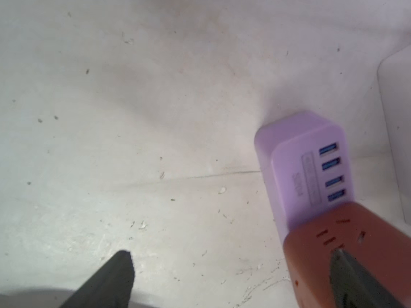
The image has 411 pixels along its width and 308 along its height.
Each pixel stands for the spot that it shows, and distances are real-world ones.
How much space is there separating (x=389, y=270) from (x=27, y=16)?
0.205 meters

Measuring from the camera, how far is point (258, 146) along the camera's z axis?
0.155 metres

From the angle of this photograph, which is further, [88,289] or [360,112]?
[360,112]

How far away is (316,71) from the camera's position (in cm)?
15.6

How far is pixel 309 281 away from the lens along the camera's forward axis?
0.416 feet

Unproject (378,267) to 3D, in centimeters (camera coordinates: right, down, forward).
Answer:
(8.4, 5.1, 11.4)

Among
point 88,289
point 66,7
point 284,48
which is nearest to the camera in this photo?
point 88,289

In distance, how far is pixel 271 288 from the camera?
204mm

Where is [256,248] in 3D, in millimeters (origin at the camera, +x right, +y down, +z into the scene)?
(40, 66, 189)

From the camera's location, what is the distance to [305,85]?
15.7 cm

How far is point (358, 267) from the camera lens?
3.22 inches

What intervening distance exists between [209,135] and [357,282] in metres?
0.103

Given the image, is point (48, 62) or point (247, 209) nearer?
point (48, 62)

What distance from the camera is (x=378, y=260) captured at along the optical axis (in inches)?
4.59

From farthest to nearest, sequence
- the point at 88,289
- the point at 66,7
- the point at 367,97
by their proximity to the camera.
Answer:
the point at 367,97 > the point at 66,7 > the point at 88,289

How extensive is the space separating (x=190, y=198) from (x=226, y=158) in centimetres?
3.4

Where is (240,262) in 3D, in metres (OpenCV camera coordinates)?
(0.027, 0.075, 0.190)

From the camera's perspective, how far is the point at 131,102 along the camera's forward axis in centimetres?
14.0

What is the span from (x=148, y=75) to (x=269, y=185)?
9.8cm

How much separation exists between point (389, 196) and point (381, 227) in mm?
105

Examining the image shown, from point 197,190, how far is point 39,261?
0.094 metres

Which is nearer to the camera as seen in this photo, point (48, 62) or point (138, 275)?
point (48, 62)

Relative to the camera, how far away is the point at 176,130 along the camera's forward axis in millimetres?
150
